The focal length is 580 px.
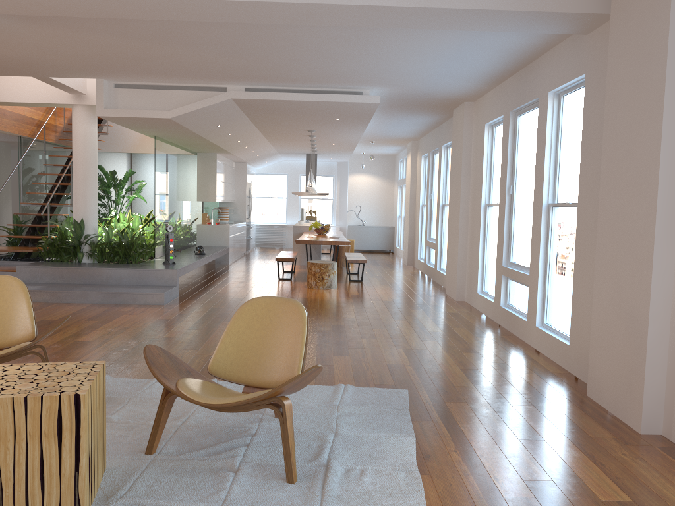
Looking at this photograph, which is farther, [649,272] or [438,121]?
[438,121]

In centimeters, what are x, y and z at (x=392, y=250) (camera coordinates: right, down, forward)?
(156, -7, 1661)

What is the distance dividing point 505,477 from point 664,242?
1.61m

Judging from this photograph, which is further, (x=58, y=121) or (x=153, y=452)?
(x=58, y=121)

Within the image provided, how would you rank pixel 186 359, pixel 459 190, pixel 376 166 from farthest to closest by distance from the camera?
pixel 376 166 → pixel 459 190 → pixel 186 359

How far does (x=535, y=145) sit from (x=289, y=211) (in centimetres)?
1182

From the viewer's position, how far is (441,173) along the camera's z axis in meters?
9.97

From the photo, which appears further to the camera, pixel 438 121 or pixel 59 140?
pixel 59 140

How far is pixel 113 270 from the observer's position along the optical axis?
25.2 ft

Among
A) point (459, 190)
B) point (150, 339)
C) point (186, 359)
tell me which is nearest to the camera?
point (186, 359)

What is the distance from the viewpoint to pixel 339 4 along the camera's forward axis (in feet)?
12.9

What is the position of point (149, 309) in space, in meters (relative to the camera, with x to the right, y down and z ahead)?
(-2.21, 0.66, 6.85)

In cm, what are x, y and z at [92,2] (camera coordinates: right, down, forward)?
(-170, -174, 406)

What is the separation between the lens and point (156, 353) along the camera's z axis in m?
2.98

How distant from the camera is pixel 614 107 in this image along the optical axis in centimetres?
378

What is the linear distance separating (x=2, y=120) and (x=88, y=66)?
11.4 ft

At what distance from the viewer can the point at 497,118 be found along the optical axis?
22.3ft

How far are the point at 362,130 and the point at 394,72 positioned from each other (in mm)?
3475

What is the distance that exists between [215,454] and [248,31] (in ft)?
11.5

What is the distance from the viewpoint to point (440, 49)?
208 inches

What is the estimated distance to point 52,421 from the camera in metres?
2.23

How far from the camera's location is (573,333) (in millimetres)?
4600

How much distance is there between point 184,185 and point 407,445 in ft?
28.5
